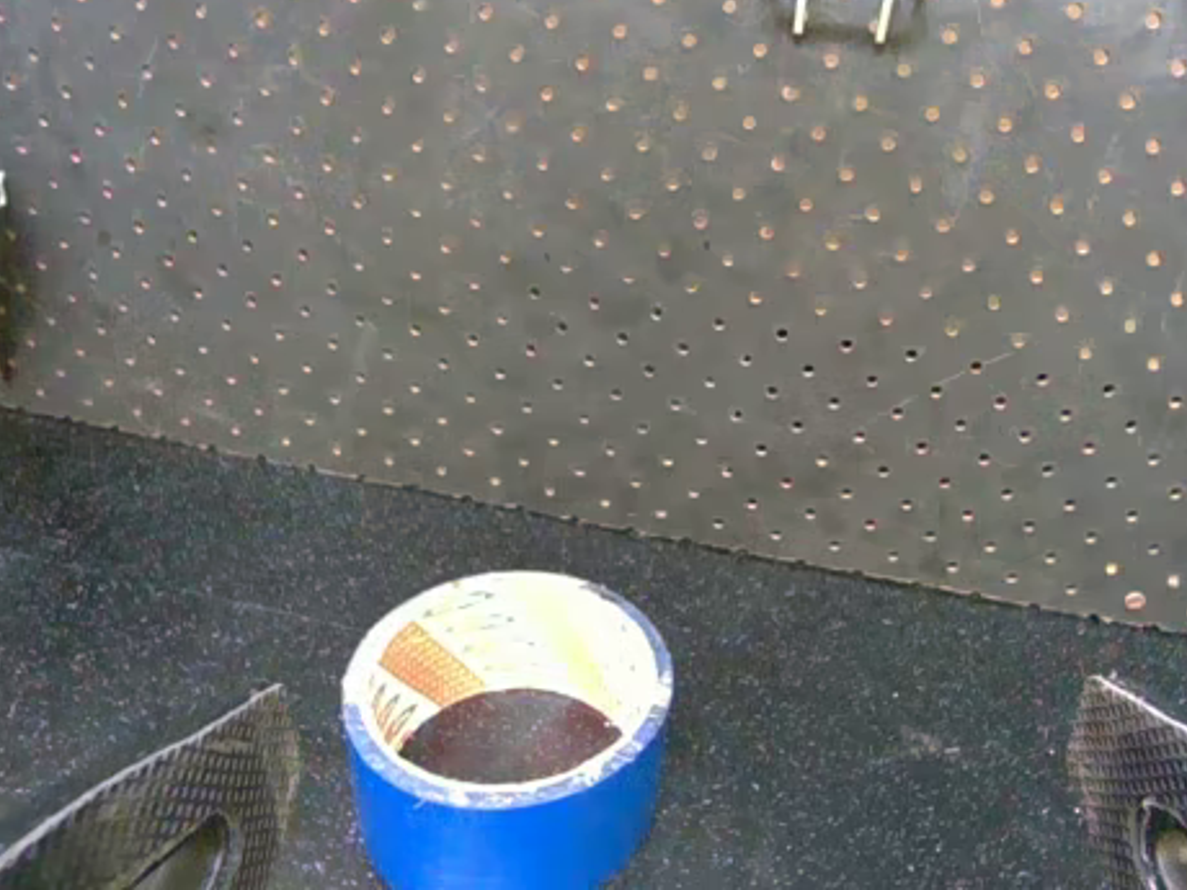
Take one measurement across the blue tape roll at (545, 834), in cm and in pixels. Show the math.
Actual span ~ 8.2 cm
Opposite edges: (347, 731), (664, 731)
Span in the image = 664 - 347 = 317 px
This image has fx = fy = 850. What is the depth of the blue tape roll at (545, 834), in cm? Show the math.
Depth = focal length * actual span / span in the image = 850 * 8.2 / 317 = 22.0 cm
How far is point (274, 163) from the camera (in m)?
0.345
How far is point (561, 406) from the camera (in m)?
0.367
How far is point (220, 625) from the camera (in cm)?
30.9
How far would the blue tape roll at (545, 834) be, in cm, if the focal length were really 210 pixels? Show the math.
Depth = focal length * actual span / span in the image = 210 * 8.2 / 317 = 5.4 cm
